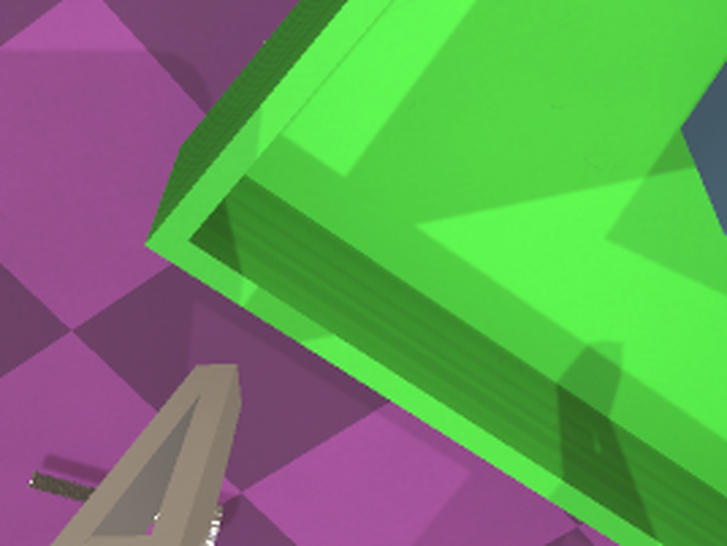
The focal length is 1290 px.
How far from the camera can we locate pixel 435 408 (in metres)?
0.159

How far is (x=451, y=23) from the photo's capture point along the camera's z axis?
0.154m

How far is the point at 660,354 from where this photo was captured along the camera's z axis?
0.588 feet

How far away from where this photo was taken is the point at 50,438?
0.636 feet

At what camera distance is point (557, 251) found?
17.1 cm

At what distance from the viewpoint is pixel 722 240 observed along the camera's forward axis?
169mm
